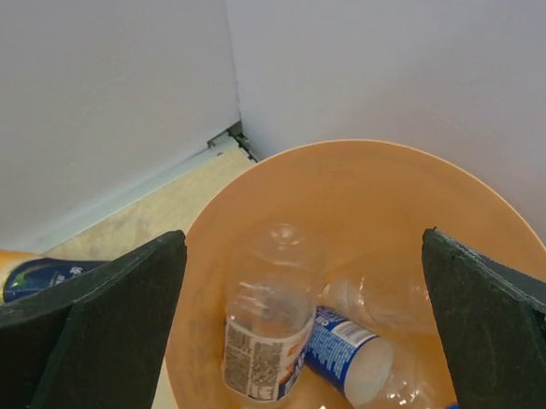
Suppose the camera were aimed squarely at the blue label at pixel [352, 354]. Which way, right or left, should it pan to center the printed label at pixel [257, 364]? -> left
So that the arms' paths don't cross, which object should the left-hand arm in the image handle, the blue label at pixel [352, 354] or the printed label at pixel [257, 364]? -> the printed label
